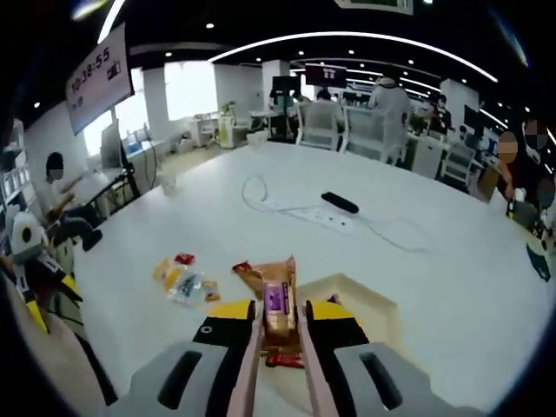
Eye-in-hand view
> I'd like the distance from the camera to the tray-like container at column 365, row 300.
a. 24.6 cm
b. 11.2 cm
a.
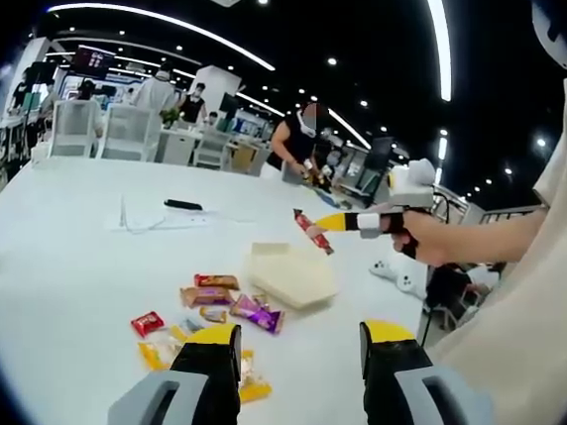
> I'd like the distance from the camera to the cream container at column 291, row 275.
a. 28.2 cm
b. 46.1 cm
b.
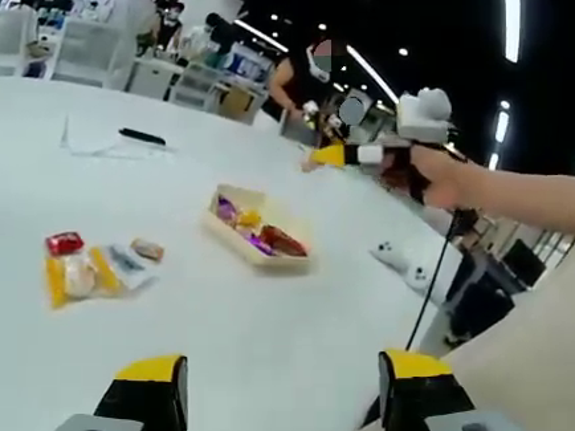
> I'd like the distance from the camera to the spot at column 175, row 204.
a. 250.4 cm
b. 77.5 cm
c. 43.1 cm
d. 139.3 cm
c.
